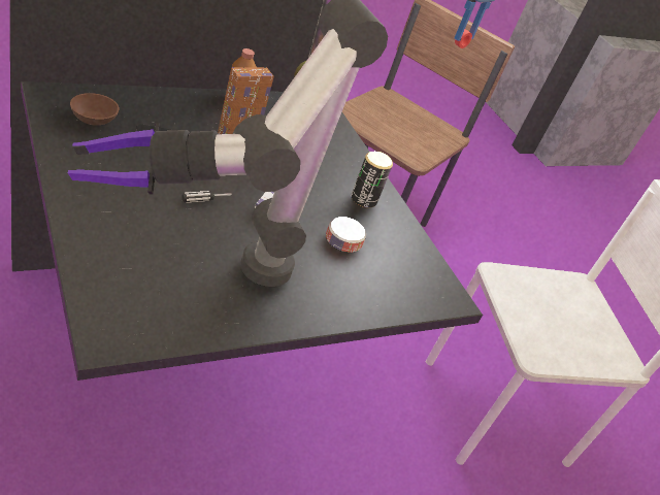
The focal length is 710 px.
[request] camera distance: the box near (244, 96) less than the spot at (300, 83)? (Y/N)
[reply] N
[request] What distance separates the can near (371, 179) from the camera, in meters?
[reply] 1.63 m
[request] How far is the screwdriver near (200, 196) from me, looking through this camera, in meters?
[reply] 1.52 m
